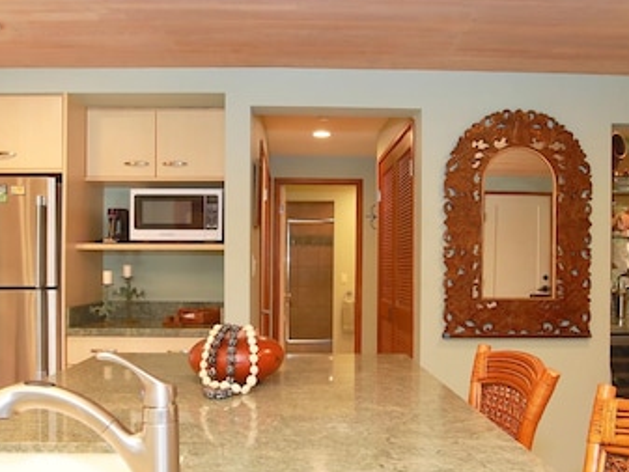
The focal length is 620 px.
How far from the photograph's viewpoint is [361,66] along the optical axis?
128 inches

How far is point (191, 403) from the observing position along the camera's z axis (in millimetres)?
1406

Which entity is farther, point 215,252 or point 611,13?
point 215,252

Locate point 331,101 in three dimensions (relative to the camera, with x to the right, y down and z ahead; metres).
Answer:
(0.07, -0.68, 3.30)

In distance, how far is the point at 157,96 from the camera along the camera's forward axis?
10.7ft

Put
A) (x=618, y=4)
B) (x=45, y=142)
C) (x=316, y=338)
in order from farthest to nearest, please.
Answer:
1. (x=316, y=338)
2. (x=45, y=142)
3. (x=618, y=4)

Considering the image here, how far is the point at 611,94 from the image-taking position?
3503mm

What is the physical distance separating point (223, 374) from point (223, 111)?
7.43 ft

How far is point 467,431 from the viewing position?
4.07 feet

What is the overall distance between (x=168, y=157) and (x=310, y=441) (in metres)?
2.58

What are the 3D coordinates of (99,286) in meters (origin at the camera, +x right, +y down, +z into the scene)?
(-1.33, 0.31, 3.70)

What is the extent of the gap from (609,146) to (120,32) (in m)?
2.52

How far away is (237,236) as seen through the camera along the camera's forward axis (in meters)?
3.21

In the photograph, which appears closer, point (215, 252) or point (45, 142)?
point (45, 142)

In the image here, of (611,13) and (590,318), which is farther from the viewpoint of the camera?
(590,318)

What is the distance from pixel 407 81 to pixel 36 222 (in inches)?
79.9

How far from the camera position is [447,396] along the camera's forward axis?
1605mm

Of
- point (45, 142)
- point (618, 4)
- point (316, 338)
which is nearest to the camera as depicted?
point (618, 4)

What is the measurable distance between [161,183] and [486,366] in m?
2.42

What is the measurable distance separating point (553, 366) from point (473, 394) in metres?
1.78

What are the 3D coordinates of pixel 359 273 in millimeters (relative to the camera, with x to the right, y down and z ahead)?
(394, 358, 5843)

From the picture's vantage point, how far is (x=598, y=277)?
347 cm

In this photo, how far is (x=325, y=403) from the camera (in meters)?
1.46
